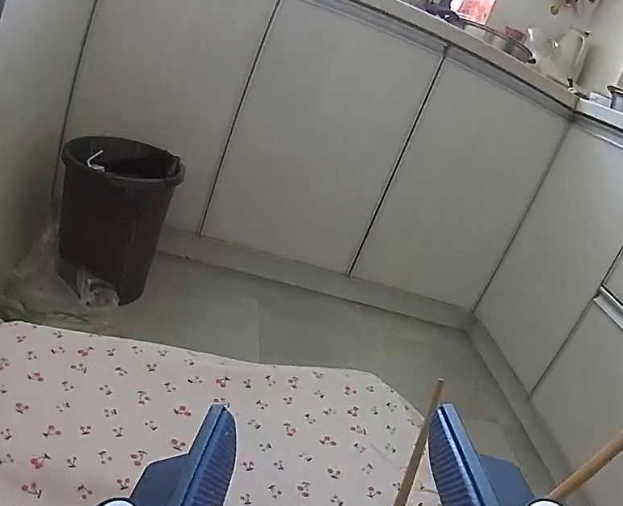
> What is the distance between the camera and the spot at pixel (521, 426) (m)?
1.122 m
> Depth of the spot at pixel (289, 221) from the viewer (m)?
1.251 m
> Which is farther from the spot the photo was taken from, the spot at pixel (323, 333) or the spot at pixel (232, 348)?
the spot at pixel (323, 333)
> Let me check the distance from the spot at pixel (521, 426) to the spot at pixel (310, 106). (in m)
0.937 m
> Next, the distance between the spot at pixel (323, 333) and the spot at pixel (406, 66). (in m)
0.673 m
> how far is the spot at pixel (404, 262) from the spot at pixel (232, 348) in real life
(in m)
0.546 m
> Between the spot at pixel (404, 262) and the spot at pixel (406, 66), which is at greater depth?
the spot at pixel (404, 262)
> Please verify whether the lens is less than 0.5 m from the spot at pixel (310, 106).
no
